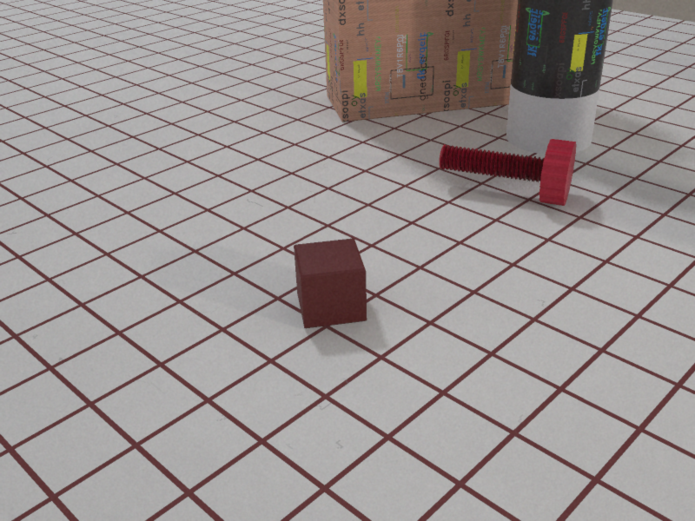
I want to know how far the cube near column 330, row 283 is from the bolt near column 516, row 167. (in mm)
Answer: roughly 168 mm
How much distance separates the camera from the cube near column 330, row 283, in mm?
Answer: I'd estimate 345 mm.
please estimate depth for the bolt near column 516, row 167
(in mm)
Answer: 454 mm from the camera.
